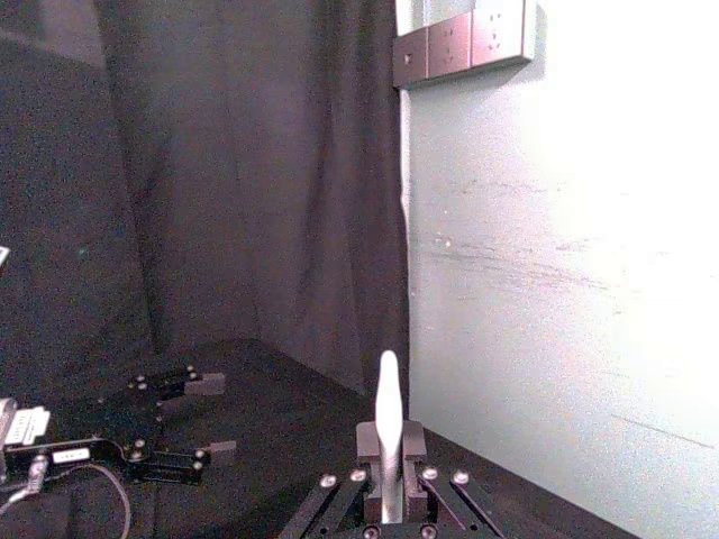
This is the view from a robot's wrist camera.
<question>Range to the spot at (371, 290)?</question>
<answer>About 36.1in</answer>
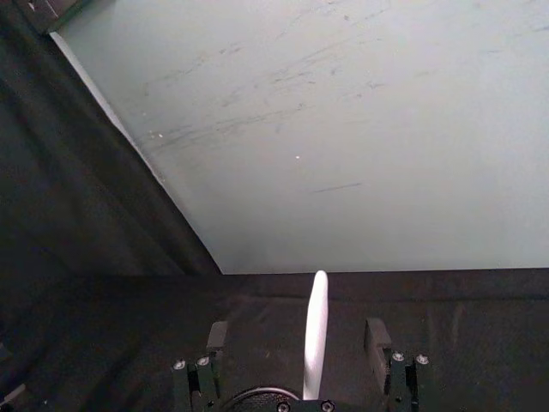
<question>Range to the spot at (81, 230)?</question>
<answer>About 33.7in</answer>
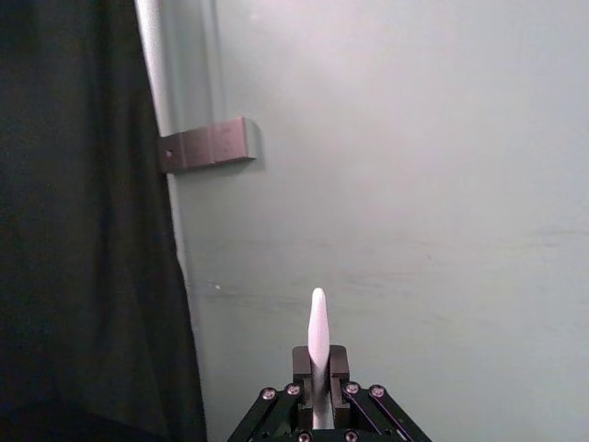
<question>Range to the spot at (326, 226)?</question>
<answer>About 29.8in</answer>
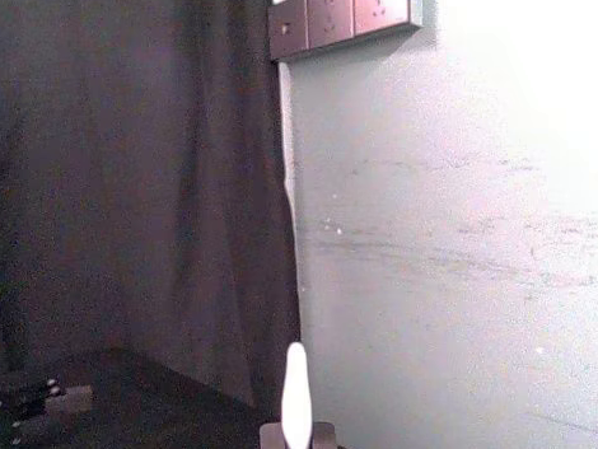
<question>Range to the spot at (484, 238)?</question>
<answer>About 28.0in</answer>
